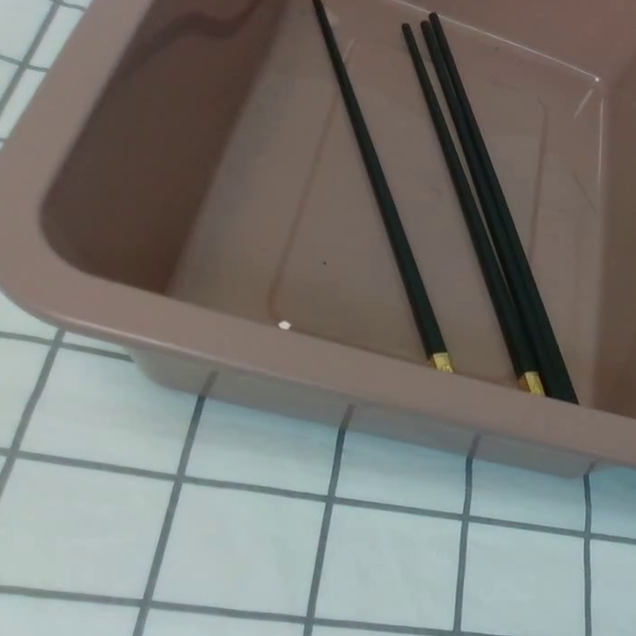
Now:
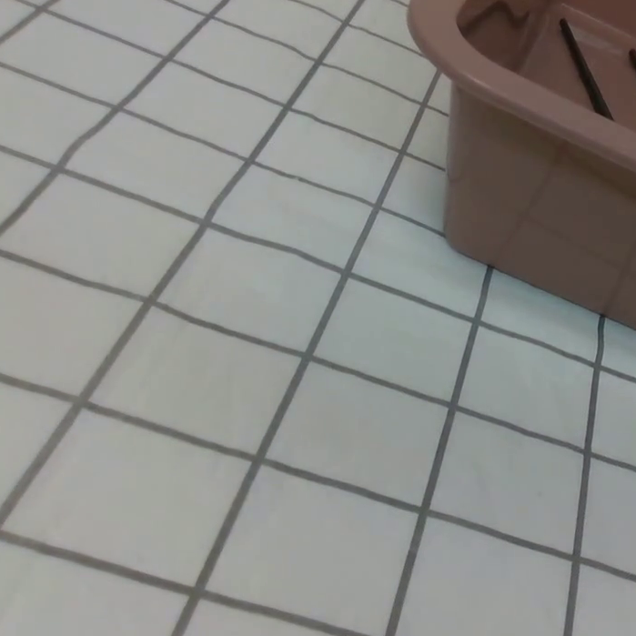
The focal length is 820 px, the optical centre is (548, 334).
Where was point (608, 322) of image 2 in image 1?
[348, 435]
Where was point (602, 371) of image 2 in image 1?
[336, 504]
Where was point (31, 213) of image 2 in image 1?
out of view
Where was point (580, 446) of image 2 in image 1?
[302, 614]
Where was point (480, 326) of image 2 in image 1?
[185, 482]
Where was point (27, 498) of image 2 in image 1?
out of view
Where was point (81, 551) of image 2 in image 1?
out of view
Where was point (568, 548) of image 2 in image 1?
out of view
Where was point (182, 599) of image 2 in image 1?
out of view
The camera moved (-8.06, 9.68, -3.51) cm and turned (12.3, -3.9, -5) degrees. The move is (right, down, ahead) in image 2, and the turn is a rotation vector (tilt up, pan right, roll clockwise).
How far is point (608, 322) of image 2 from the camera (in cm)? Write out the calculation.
Same point in image 1: (348, 435)
Lens distortion: small
With the camera's turn undone = (348, 435) rotated by (-12.3, 3.9, 5) degrees = (382, 602)
Shift in y = 602 - 322 = 280 px
Pixels from centre = 602 - 334 = 268 px
Depth = (focal length * move down - pixels from centre * move ahead) / shift = (820 * 9.68 - 268 * (-3.51)) / 280 = (7937.6 - (-940.68)) / 280 = 8878.28 / 280 = 31.7 cm
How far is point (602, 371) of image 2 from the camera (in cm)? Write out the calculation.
Same point in image 1: (336, 504)
Lens distortion: small
With the camera's turn undone = (336, 504) rotated by (-12.3, 3.9, 5) degrees = (360, 676)
Shift in y = 676 - 371 = 305 px
Pixels from centre = 676 - 334 = 342 px
Depth = (focal length * move down - pixels from centre * move ahead) / shift = (820 * 9.68 - 342 * (-3.51)) / 305 = (7937.6 - (-1200.42)) / 305 = 9138.02 / 305 = 30.0 cm
